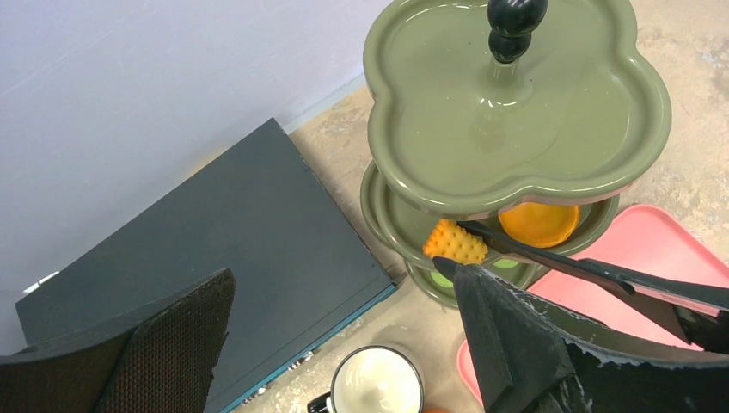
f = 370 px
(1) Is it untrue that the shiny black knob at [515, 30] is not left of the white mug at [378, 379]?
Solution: No
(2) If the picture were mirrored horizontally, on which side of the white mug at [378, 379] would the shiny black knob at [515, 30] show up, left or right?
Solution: Left
